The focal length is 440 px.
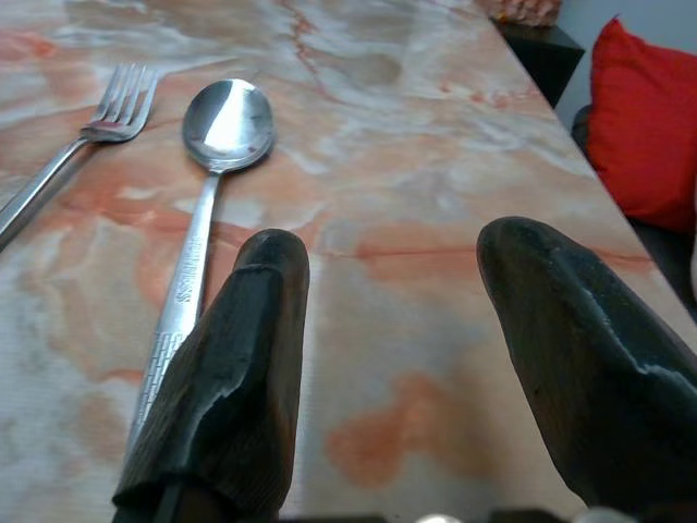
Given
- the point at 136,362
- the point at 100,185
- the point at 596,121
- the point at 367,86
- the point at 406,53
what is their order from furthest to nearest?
1. the point at 596,121
2. the point at 406,53
3. the point at 367,86
4. the point at 100,185
5. the point at 136,362

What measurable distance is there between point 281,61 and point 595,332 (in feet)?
0.982

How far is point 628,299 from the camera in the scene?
0.209ft

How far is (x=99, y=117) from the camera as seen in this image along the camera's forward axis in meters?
0.209

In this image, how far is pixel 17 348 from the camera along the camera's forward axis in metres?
0.124

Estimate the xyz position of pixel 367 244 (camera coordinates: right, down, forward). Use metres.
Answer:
(0.008, -0.005, 0.175)

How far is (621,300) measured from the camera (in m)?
0.063

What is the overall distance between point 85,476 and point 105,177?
4.89 inches

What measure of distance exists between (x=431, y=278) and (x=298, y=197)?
68 mm

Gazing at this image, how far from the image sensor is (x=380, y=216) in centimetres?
19.0

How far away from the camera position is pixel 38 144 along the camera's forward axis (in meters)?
0.196

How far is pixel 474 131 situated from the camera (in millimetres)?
267

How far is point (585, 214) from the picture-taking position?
21.8 centimetres

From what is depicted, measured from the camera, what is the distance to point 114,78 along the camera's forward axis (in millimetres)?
243

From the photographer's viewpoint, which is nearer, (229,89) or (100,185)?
(100,185)

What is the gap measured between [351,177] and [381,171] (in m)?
0.018

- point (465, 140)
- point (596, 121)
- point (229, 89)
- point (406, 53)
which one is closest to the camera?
point (229, 89)

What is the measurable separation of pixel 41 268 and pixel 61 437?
0.063 meters

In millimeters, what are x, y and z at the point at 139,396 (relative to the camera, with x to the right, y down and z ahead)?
(-57, 38, 118)

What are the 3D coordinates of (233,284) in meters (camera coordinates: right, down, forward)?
(-0.019, 0.005, 0.072)

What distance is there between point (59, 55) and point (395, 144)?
21.5 centimetres

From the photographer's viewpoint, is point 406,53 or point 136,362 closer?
point 136,362
